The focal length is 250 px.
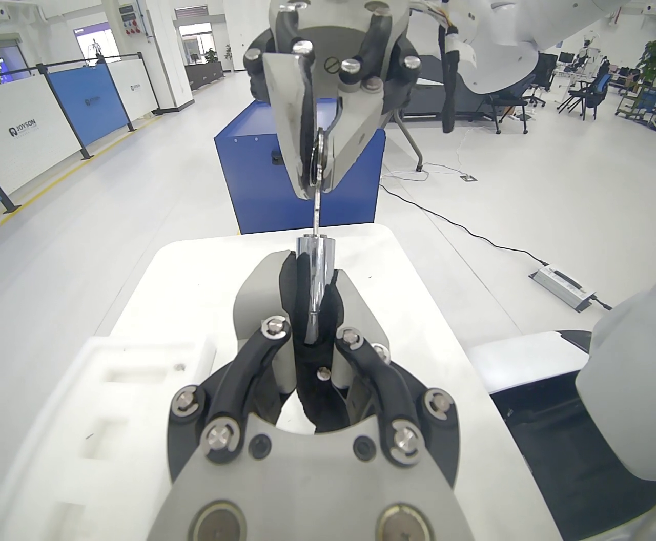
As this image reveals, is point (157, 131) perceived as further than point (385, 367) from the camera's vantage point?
Yes

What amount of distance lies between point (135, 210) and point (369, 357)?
252.1cm

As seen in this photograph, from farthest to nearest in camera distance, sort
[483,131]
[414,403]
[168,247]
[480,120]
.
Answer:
1. [480,120]
2. [483,131]
3. [168,247]
4. [414,403]

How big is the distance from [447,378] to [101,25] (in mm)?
7148

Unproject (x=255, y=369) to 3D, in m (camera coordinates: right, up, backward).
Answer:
(-0.019, -0.031, -0.079)

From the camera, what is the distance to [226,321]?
1.448 ft

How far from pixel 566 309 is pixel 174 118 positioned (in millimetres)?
6084

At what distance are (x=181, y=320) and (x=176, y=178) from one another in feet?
8.358

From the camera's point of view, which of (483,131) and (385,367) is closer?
(385,367)

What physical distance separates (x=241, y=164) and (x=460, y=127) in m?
4.057

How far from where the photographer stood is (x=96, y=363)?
0.351 m

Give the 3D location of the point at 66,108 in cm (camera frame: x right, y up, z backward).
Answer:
(-318.6, 213.7, -283.0)

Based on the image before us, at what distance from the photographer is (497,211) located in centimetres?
182.4

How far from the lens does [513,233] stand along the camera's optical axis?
162.0 centimetres

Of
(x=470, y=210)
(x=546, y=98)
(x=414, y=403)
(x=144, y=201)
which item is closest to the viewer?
(x=414, y=403)

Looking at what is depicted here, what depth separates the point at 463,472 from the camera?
0.265 meters

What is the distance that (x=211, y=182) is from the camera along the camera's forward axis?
2.324 m

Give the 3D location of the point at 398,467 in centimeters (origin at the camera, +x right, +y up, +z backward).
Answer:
(1.9, -4.4, -5.4)

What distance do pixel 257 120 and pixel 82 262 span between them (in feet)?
5.390

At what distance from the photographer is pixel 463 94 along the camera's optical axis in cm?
334.8

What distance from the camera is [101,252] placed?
161.0cm

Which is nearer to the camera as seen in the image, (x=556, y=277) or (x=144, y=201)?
(x=556, y=277)

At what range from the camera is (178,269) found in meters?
0.552
